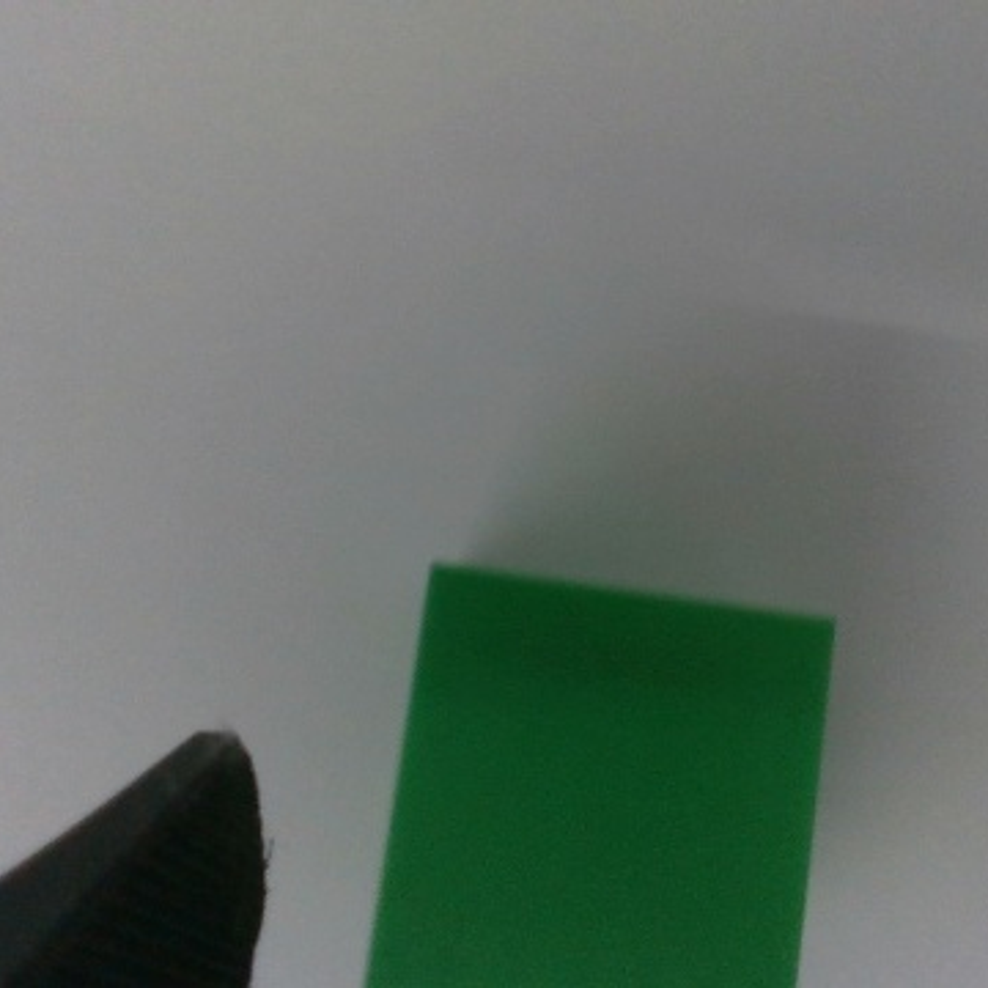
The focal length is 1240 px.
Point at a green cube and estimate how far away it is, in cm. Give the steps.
Pixel: (599, 863)
Endpoints: (402, 774), (810, 833)
Span in the image = sqrt((810 - 402)**2 + (833 - 774)**2) = 412 px
True span ~ 4.9 cm
Depth = focal length * true span / span in the image = 1240 * 4.9 / 412 = 14.7 cm
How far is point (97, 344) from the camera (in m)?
0.19
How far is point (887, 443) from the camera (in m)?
0.20
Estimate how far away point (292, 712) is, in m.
0.18
